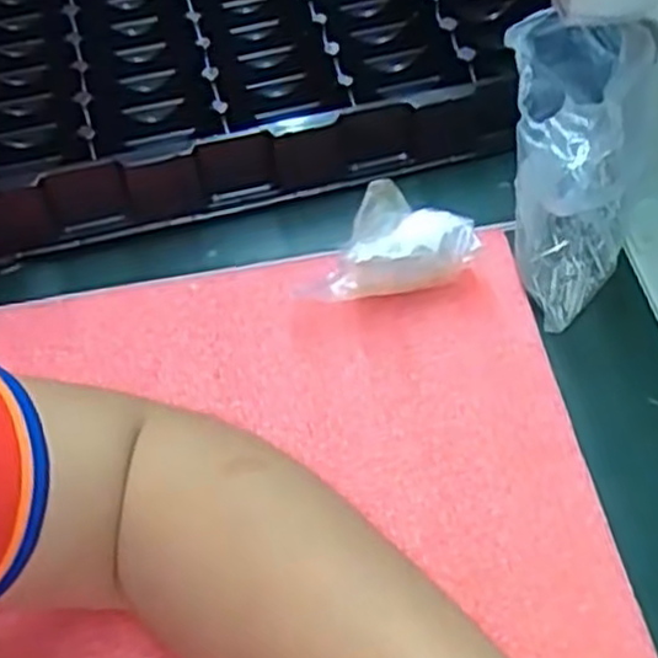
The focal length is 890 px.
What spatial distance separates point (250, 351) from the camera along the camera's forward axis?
429mm

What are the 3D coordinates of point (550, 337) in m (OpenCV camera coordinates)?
(0.110, 0.004, 0.433)

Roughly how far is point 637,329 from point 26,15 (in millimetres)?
454

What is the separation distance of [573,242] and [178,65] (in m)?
0.280

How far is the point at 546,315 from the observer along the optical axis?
436 millimetres

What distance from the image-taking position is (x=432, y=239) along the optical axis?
42.4 centimetres

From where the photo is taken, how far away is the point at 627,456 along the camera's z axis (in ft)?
1.306

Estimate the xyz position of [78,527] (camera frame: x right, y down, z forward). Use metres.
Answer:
(-0.082, 0.065, 0.298)

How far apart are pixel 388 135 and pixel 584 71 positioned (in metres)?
0.110

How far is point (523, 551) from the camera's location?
1.178 feet

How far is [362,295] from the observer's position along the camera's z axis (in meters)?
0.439

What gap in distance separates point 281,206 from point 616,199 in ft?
0.592

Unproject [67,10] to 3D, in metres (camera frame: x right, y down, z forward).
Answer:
(-0.160, -0.196, 0.566)

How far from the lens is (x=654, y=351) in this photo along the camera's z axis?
0.421m

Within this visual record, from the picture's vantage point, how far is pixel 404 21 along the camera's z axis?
1.847ft

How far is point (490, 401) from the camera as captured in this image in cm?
40.1

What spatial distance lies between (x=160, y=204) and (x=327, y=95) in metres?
0.113
